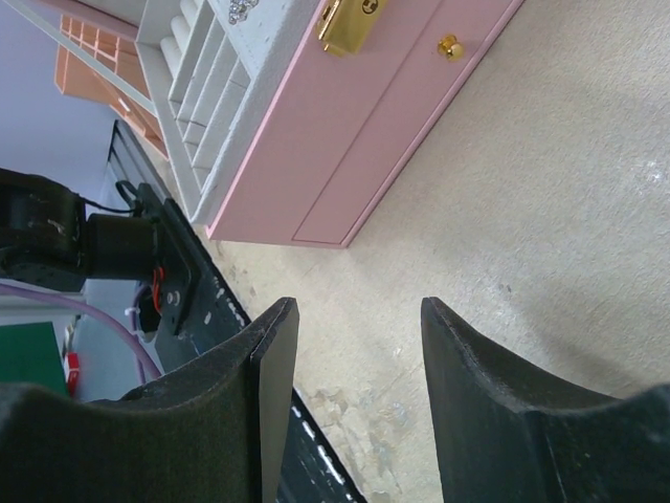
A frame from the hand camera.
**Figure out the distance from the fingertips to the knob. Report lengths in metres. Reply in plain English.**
The knob is 0.104m away.

